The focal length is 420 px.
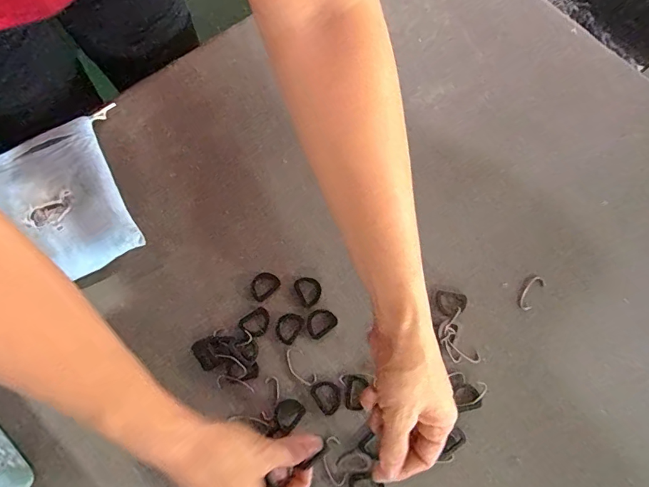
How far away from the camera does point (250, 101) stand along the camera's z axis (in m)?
0.479

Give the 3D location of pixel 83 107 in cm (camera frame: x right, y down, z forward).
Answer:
(-31.5, -17.8, 55.1)

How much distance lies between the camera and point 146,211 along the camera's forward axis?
16.83 inches

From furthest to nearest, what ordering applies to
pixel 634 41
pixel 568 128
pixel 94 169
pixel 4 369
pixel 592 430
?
1. pixel 634 41
2. pixel 568 128
3. pixel 94 169
4. pixel 592 430
5. pixel 4 369

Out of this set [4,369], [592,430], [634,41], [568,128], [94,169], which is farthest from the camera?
[634,41]

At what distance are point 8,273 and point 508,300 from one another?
40.1 cm

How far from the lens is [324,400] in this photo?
0.377 m

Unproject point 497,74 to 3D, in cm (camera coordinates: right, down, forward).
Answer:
(20.5, -20.1, 49.7)

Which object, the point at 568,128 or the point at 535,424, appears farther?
the point at 568,128

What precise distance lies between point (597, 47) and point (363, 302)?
425 mm

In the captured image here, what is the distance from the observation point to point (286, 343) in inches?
15.44

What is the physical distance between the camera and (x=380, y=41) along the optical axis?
0.243 meters

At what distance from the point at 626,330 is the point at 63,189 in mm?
561

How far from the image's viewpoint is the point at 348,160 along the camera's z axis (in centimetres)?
26.4

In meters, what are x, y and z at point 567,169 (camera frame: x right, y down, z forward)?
(0.264, -0.080, 0.452)

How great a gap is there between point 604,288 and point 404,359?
259 millimetres

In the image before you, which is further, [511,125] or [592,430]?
[511,125]

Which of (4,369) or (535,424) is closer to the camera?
(4,369)

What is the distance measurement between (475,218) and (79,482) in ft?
1.430

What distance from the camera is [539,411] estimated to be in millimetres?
379

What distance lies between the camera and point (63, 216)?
40.2 cm

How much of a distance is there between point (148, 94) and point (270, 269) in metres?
0.263

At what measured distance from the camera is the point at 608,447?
0.370 metres
